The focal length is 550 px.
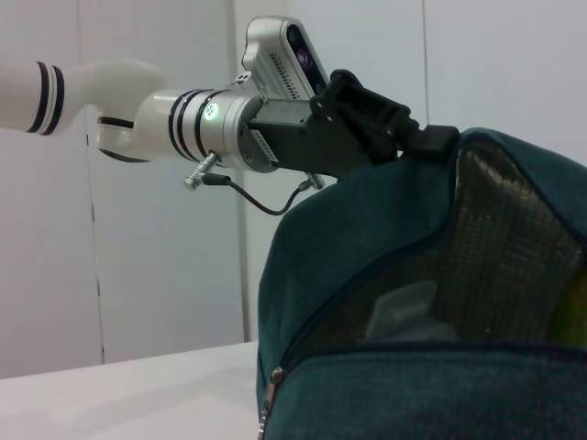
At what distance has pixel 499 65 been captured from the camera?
581 mm

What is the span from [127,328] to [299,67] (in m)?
1.02

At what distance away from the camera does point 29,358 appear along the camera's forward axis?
1224 millimetres

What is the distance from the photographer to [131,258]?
128.5 centimetres

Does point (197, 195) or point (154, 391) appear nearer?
point (154, 391)

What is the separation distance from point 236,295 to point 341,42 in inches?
28.88

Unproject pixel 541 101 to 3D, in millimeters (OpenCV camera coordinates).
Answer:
(233, -116, 540)

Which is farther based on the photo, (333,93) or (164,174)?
(164,174)

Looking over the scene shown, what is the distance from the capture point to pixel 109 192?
126.1 centimetres

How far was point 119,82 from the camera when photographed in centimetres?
46.0

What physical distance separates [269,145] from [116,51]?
0.99 metres

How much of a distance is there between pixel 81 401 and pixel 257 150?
1.070ft

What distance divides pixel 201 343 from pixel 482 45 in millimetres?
998

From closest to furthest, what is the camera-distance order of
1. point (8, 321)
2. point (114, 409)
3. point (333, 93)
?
point (333, 93)
point (114, 409)
point (8, 321)

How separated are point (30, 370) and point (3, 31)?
0.73m

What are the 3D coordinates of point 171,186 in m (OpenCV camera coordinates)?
(-0.303, -0.083, 1.307)

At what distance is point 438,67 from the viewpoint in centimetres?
66.0

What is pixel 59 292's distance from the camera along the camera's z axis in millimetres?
1237

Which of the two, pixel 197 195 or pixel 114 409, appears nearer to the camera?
pixel 114 409

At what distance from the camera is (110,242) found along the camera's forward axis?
126.7cm

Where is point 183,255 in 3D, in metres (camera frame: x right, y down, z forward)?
(-0.277, 0.080, 1.326)

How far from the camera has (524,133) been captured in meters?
0.56

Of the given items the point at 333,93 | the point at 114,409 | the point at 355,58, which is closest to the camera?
the point at 333,93
